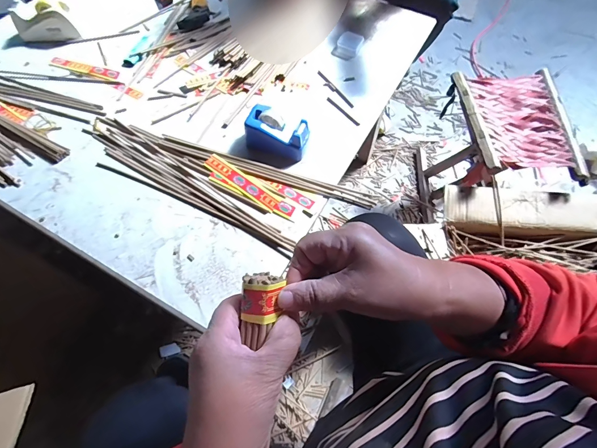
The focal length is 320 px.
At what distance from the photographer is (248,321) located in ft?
0.74

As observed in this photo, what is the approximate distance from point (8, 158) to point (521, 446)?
2.294ft

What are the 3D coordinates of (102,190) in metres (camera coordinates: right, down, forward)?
(-0.299, -0.052, 0.492)

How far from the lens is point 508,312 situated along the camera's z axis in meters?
0.24

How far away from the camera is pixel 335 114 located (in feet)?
1.91

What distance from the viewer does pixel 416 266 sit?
0.23 meters

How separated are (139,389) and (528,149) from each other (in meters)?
0.87

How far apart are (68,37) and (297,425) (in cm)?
94.4

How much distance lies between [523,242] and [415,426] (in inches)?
26.46

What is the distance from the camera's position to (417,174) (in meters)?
1.03

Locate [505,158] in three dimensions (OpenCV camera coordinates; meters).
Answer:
(0.453, -0.144, 0.708)

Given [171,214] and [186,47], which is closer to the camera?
[171,214]

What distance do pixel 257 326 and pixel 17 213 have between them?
463 mm

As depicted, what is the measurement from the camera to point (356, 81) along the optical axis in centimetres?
62.1

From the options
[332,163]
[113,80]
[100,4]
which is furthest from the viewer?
[100,4]

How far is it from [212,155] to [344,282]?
0.37m

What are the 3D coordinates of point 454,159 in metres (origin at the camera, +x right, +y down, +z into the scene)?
(0.467, -0.194, 0.964)

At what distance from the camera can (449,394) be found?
0.23 meters

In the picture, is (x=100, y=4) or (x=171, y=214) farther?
(x=100, y=4)

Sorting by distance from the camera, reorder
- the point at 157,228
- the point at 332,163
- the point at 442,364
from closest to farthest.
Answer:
the point at 442,364
the point at 157,228
the point at 332,163

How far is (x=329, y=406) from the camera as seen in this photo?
0.73 meters

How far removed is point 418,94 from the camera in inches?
47.47

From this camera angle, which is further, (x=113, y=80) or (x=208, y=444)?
(x=113, y=80)
